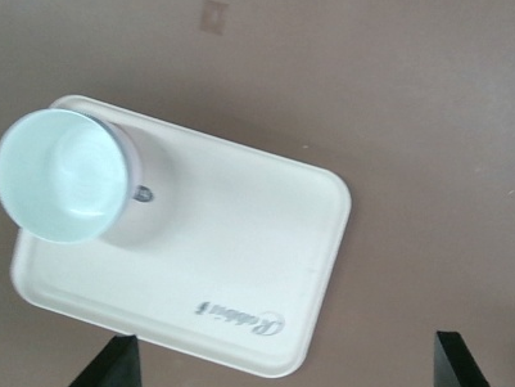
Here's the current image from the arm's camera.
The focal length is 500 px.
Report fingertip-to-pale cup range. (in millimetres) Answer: 395 millimeters from the fingertips.
